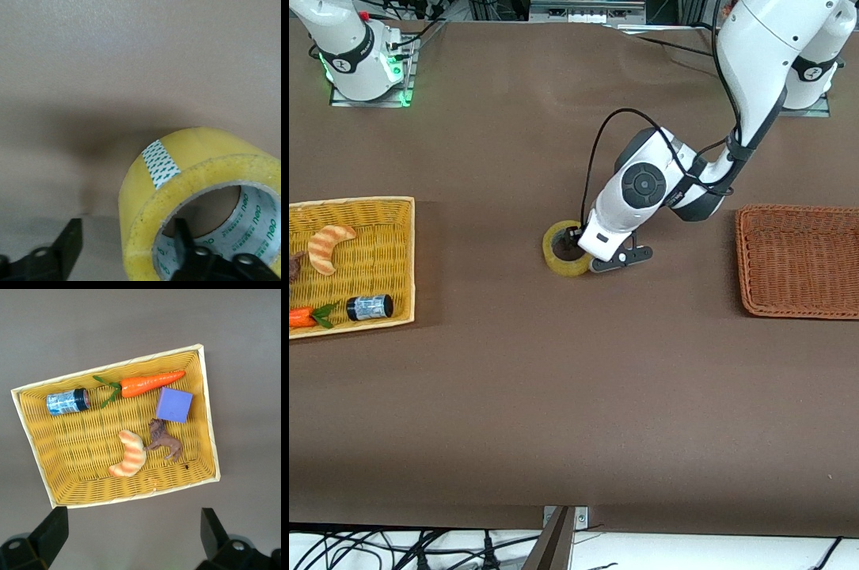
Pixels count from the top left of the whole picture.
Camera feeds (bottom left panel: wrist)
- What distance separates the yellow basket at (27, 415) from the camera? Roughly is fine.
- Somewhere near 0.47 m.
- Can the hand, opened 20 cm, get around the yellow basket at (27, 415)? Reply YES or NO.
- NO
